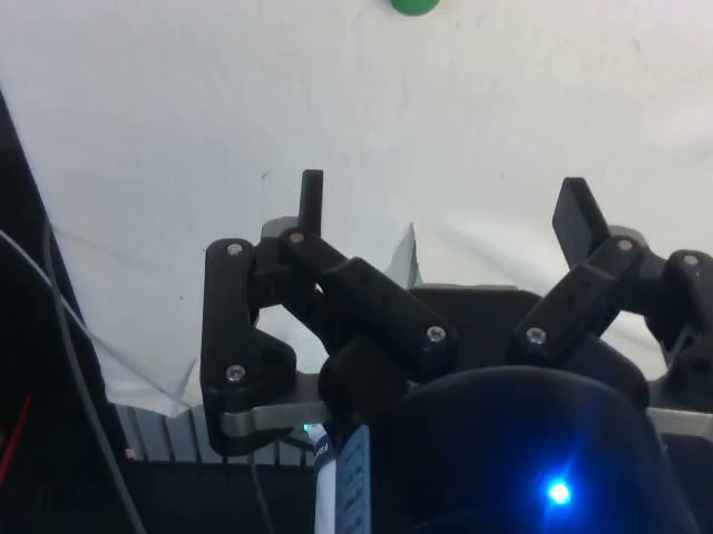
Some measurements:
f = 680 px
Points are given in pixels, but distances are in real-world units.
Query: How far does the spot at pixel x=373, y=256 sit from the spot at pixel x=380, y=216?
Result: 5.8 centimeters
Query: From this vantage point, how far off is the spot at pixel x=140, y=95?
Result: 59.6 centimeters
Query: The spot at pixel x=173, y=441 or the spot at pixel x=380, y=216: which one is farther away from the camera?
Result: The spot at pixel x=173, y=441
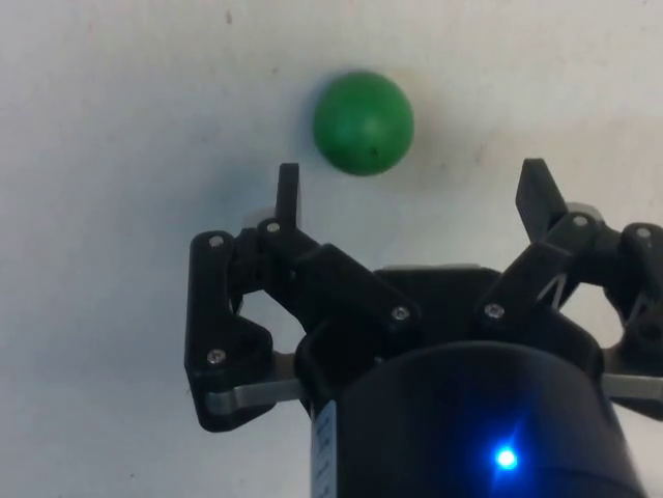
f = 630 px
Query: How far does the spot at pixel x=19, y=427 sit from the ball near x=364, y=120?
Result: 34.6 centimeters
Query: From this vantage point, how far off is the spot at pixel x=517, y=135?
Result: 30.5 centimeters
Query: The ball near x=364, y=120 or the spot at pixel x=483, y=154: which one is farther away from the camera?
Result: The spot at pixel x=483, y=154
